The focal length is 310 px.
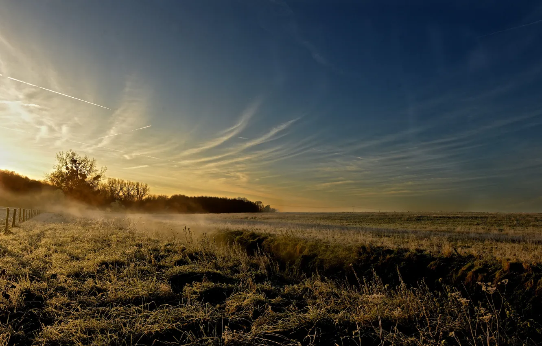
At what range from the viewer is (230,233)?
17500mm

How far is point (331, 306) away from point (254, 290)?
1.74 meters

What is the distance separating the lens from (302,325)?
18.0ft

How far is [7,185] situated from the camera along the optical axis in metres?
64.9

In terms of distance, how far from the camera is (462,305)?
5.88 meters

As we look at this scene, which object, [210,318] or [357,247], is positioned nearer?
[210,318]

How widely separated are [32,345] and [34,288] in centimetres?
273

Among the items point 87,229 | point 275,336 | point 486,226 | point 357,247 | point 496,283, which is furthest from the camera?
point 486,226

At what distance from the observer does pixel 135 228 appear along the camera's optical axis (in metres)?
18.2

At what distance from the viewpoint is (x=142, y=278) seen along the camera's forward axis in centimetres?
818

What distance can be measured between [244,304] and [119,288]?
3006 mm

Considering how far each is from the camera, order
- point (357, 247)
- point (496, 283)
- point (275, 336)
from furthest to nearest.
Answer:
1. point (357, 247)
2. point (496, 283)
3. point (275, 336)

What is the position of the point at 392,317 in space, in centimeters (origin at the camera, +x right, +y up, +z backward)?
(242, -288, -615)

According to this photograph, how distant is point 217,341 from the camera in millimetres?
4914

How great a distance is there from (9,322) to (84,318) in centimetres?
128

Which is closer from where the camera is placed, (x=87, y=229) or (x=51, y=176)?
(x=87, y=229)

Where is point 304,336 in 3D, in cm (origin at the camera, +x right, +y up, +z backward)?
(56, -277, -523)

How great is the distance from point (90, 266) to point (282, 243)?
788 centimetres

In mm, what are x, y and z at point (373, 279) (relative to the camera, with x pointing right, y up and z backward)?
(3049, -3170, -9219)

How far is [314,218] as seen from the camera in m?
42.2

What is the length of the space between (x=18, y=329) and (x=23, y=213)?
30.0m

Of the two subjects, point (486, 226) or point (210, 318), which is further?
point (486, 226)

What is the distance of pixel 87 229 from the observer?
1855cm
